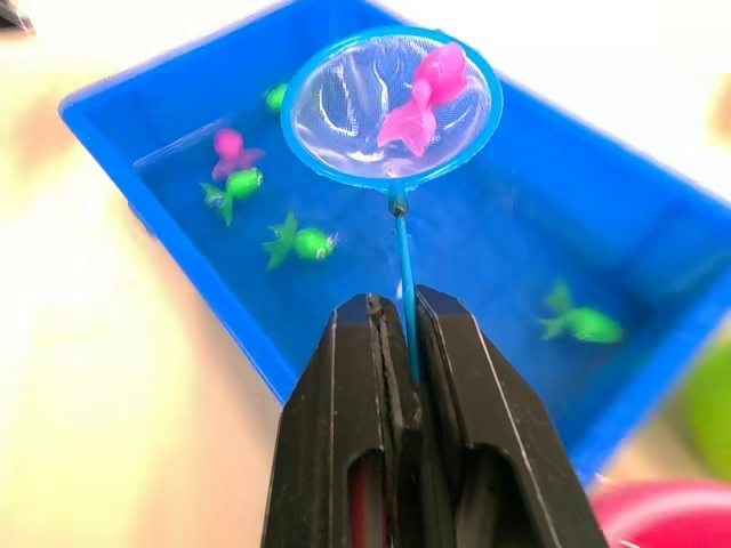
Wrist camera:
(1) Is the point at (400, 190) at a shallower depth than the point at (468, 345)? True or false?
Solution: false
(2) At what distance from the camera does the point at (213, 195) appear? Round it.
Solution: 0.27 meters
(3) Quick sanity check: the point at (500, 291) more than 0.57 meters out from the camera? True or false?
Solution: false
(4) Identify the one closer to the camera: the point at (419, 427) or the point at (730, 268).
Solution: the point at (419, 427)
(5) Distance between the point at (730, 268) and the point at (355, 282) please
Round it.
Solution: 0.17 meters
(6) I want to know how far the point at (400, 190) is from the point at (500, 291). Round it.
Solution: 0.11 meters
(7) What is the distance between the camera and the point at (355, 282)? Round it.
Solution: 0.24 meters
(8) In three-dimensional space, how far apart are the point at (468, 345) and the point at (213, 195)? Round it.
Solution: 0.24 meters
